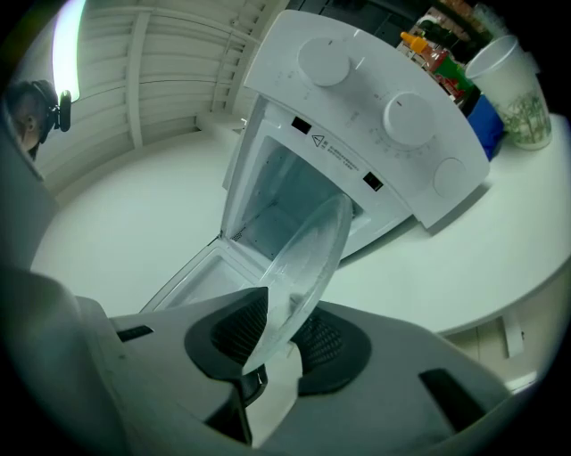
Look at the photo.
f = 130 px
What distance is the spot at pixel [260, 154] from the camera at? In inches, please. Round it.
roughly 7 inches
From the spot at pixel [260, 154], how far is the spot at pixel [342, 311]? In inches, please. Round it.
roughly 8 inches
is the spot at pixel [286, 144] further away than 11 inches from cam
no
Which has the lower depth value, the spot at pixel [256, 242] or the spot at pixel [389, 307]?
the spot at pixel [389, 307]
